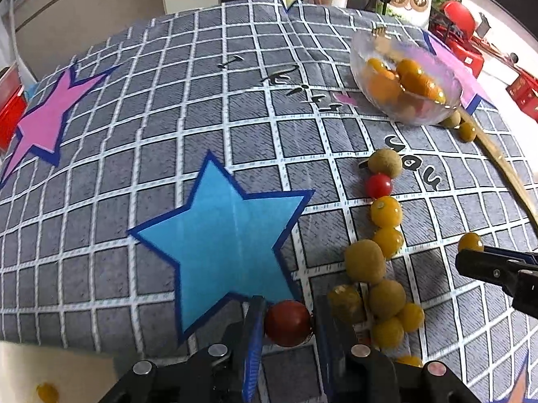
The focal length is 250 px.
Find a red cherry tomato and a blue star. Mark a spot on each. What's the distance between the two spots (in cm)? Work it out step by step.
Red cherry tomato: pixel (378, 185), depth: about 16.7 cm
Blue star: pixel (221, 242), depth: about 15.9 cm
Offset in the image plane: about 11.5 cm
Depth offset = 16.7 - 15.9 = 0.8 cm
Total distance = sqrt(offset in the image plane^2 + depth offset^2) = sqrt(11.5^2 + 0.8^2) = 11.5 cm
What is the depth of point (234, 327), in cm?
9.4
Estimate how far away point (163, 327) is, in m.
0.14
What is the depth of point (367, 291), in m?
0.16
